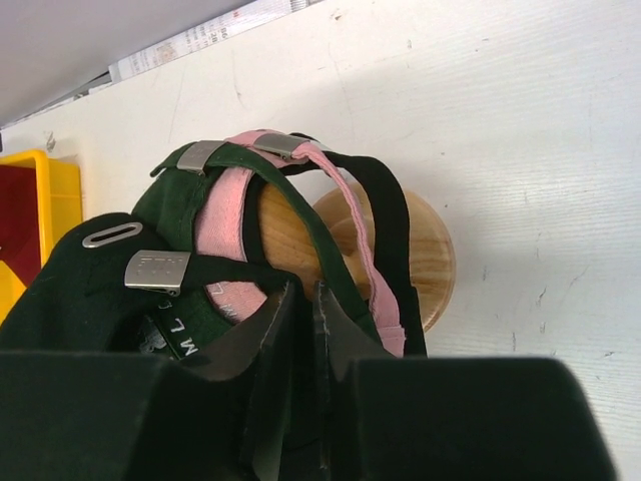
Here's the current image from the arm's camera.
Query: Checking: how far is the spot at column 449, row 189 from my camera right now? A rough figure will do. Use a full sentence.
Result: The spot at column 449, row 189 sits 34 centimetres from the camera.
Query: In three-dimensional space, how far apart are the spot at column 114, row 115 and the spot at column 581, row 242? A rough figure will do. Use a full sentence.
Result: The distance from the spot at column 114, row 115 to the spot at column 581, row 242 is 58 centimetres.
Query: What's the depth to the spot at column 114, row 115? A rough figure will do. Use a full sentence.
Result: The z-distance from the camera to the spot at column 114, row 115 is 54 centimetres.
